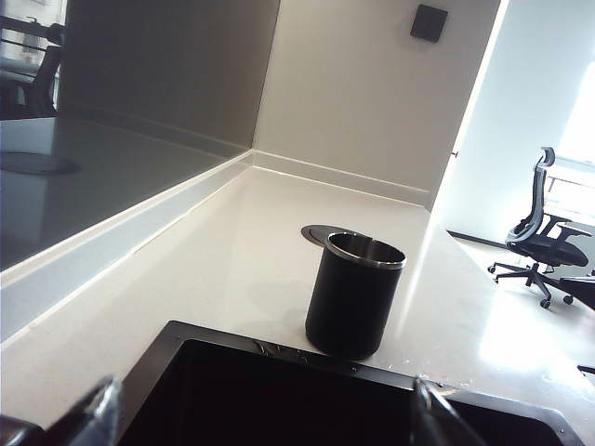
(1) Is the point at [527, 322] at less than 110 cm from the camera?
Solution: Yes.
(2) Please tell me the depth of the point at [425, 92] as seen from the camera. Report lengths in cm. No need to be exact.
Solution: 127 cm.
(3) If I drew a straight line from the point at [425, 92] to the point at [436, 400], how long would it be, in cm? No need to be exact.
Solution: 130 cm.
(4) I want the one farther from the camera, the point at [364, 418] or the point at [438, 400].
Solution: The point at [364, 418].
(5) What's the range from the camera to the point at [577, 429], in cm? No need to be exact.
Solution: 40 cm.
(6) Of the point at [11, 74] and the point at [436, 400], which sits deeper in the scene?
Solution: The point at [11, 74].
